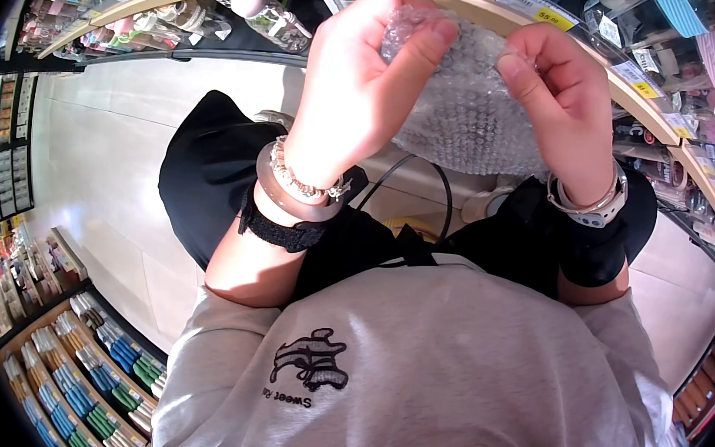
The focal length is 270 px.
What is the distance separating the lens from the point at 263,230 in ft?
0.576

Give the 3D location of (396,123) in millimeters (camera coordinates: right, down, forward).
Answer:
(19, -48, 120)

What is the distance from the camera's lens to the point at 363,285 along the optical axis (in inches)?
8.27

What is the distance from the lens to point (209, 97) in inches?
13.61

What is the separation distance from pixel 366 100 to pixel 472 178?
0.618m

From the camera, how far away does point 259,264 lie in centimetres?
20.0

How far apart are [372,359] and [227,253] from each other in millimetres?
150

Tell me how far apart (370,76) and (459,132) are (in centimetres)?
9.8

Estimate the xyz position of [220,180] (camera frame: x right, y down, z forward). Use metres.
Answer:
(-0.134, -0.039, 0.234)

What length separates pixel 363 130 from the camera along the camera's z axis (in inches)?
4.67

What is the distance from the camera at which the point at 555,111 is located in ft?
0.329

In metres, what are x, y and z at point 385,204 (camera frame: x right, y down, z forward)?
(0.076, -0.051, 0.728)

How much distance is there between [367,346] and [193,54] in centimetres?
90.2

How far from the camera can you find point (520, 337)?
0.150 m

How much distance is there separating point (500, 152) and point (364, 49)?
0.136 meters

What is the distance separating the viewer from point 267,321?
0.214 metres

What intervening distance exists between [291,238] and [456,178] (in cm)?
57.9

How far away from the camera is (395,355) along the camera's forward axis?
5.53 inches
